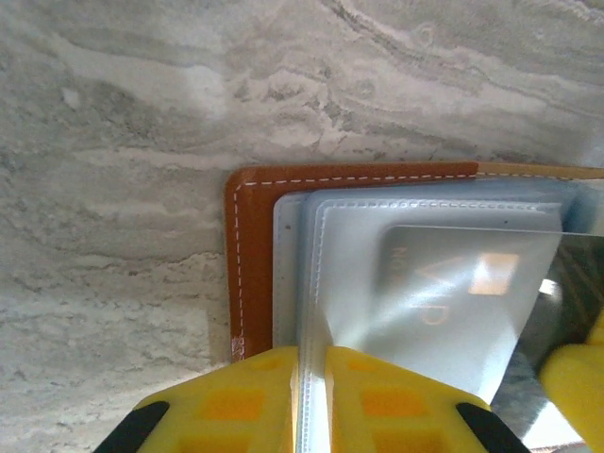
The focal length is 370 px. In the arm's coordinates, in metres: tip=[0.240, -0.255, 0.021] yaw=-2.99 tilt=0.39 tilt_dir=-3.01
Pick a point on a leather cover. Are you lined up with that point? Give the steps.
Leather cover: at (255, 188)
Where the gripper would land: (311, 366)
Gap right in the picture ≈ -0.009 m
Gap up in the picture ≈ 0.047 m
Picture right, in the arm's axes = (cos(yaw), sin(yaw)) = (cos(-2.99), sin(-2.99)) = (-0.989, -0.151)
Picture up, in the arm's axes = (-sin(yaw), cos(yaw)) = (0.151, -0.989)
Move = gap right * picture right + gap up * picture up = -0.009 * (-0.989, -0.151) + 0.047 * (0.151, -0.989) = (0.016, -0.045) m
Goal = tip + move = (0.240, -0.255) + (0.016, -0.045) = (0.256, -0.300) m
Distance to move = sqrt(0.016^2 + (-0.045)^2) = 0.048 m
Lined up (within 0.02 m)? 0.048 >= 0.02, so no
